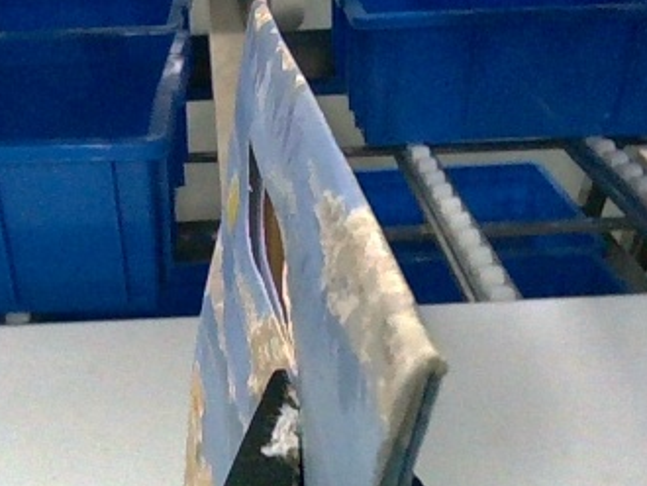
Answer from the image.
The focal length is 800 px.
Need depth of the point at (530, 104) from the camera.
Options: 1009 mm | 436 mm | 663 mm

1009 mm

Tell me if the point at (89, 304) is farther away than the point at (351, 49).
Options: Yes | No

No

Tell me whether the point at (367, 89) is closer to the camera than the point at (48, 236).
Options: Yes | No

No

